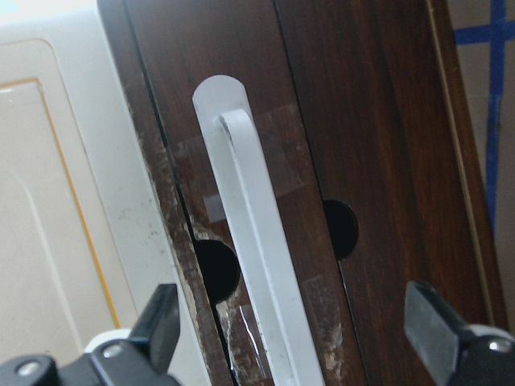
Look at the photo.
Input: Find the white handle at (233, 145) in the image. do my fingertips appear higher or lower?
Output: Lower
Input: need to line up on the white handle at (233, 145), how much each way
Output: Left by 1.1 inches; up by 2.2 inches
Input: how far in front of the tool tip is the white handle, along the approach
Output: ~1.5 inches
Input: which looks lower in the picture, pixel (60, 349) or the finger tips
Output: Pixel (60, 349)
